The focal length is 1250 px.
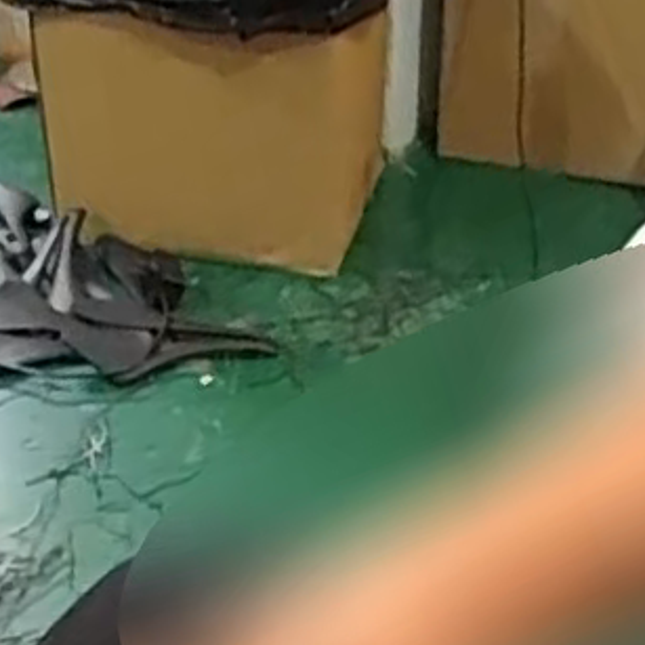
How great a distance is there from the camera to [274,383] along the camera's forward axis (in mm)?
1307

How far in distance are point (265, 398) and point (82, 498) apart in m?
0.23

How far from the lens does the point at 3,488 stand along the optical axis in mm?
1161

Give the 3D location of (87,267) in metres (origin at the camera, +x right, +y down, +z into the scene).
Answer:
(-0.275, -0.064, 1.439)

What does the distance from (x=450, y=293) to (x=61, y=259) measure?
449mm

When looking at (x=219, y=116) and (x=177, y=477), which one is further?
(x=219, y=116)

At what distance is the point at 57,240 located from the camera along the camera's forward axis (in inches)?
57.68

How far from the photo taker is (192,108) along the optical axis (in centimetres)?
129.4

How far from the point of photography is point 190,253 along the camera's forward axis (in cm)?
147.8

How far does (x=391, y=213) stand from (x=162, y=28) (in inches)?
16.34

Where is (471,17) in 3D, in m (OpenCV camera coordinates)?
(0.186, -0.385, 1.617)

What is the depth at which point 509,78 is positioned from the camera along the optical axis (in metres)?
1.64

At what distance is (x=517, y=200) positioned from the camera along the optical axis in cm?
162.2

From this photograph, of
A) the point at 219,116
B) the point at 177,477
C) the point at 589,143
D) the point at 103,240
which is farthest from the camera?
the point at 589,143

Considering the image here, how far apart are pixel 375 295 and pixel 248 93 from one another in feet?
0.90

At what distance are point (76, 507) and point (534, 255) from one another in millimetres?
690

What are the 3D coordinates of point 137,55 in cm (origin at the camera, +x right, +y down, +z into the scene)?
(-18.8, -27.1, 125.7)

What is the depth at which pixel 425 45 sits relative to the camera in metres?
1.67

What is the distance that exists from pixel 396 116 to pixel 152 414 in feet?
2.19

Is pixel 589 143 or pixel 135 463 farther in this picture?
pixel 589 143

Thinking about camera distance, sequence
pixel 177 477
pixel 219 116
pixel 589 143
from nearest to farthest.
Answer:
1. pixel 177 477
2. pixel 219 116
3. pixel 589 143

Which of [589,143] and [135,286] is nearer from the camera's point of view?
[135,286]

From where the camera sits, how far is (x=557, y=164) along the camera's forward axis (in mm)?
1623
